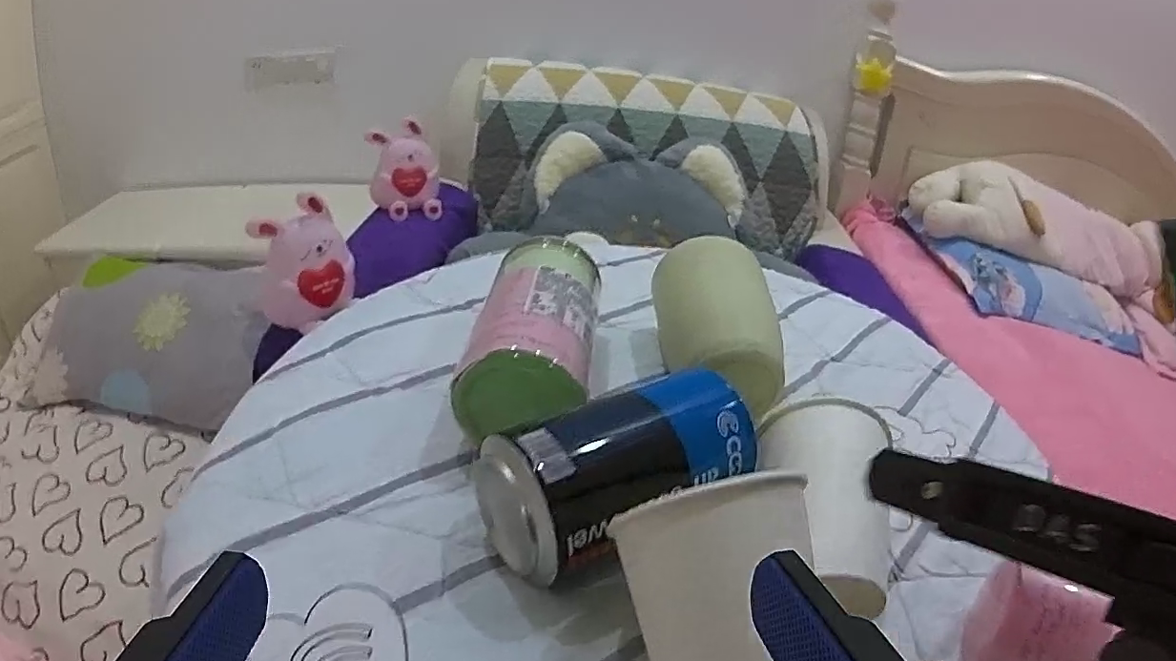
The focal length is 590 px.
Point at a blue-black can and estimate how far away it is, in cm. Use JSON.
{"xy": [552, 485], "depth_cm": 19.9}
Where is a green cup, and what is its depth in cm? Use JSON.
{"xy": [716, 317], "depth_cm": 29.6}
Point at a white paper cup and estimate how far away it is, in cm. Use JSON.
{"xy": [690, 549], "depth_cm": 17.1}
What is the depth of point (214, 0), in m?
1.039
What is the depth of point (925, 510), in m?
0.135
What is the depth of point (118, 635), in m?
0.574
